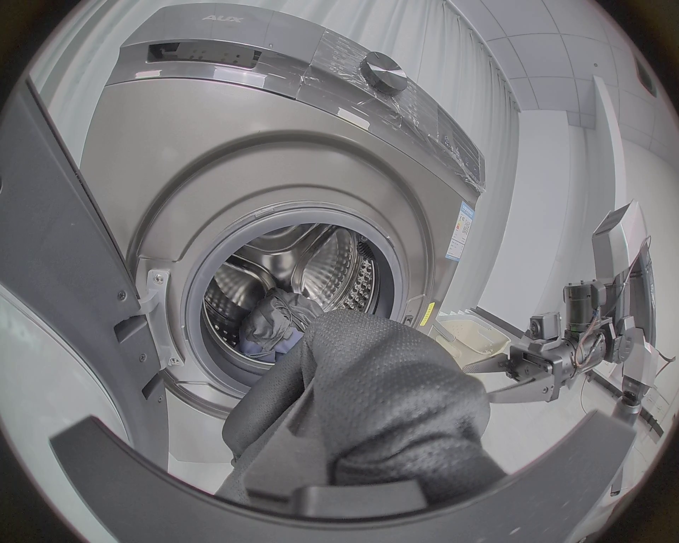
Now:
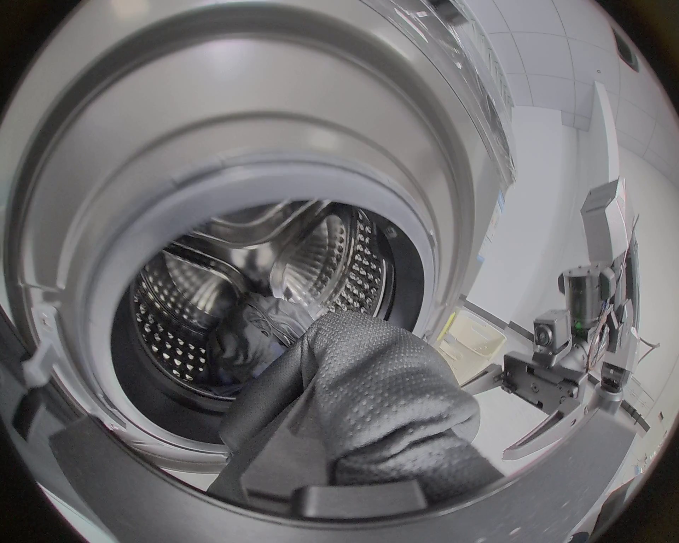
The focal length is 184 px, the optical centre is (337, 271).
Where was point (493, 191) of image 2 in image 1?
[454, 205]
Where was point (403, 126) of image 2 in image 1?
[363, 180]
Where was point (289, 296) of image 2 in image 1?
[306, 294]
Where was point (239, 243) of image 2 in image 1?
[268, 250]
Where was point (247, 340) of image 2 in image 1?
[273, 321]
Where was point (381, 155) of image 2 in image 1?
[351, 198]
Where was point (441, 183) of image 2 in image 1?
[397, 207]
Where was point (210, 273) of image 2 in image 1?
[244, 273]
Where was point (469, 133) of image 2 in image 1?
[416, 171]
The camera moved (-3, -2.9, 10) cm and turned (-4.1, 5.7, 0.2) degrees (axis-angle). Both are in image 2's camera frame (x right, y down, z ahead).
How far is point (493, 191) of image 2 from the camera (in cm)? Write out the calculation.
Same point in image 1: (454, 205)
Lens distortion: too large to triangulate
Depth by eye: about 18.0 cm
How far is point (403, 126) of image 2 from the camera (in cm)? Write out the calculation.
Same point in image 1: (363, 180)
Lens distortion: too large to triangulate
Depth by eye: about 9.2 cm
